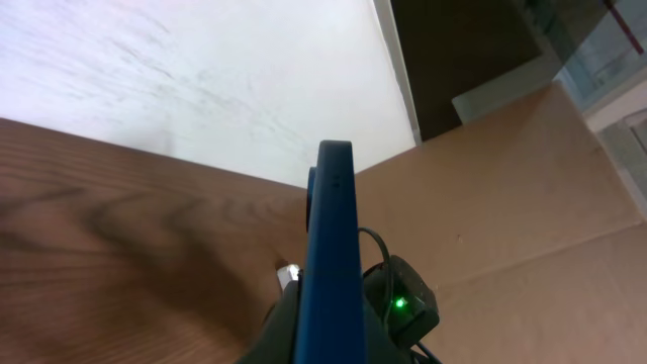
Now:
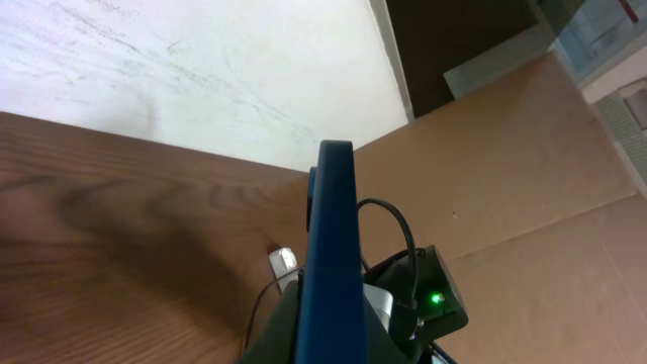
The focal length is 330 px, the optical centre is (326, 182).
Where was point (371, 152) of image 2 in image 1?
[376, 174]
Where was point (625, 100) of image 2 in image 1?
[631, 128]
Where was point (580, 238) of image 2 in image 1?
[585, 265]
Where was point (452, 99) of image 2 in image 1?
[459, 124]
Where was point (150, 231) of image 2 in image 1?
[168, 243]
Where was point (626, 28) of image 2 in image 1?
[632, 59]
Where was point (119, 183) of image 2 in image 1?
[142, 196]
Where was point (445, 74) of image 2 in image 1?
[453, 99]
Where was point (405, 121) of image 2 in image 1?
[412, 144]
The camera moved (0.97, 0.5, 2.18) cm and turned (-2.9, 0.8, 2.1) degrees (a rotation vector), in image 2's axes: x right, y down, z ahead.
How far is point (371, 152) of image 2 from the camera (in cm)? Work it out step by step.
Match in image 1: (376, 174)
Lens distortion: small
Without the rotation = (376, 174) rotated by (2.9, -0.8, -2.1) degrees = (371, 156)
Parallax in y = 156 - 152 = 4 px, too small to triangulate
Estimated depth ≈ 102.1 cm
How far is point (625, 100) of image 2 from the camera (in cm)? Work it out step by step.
Match in image 1: (631, 128)
Lens distortion: small
Without the rotation = (631, 128) rotated by (2.9, -0.8, -2.1) degrees = (623, 100)
Parallax in x = 623 - 625 = -2 px, too small to triangulate
Estimated depth ≈ 272.1 cm
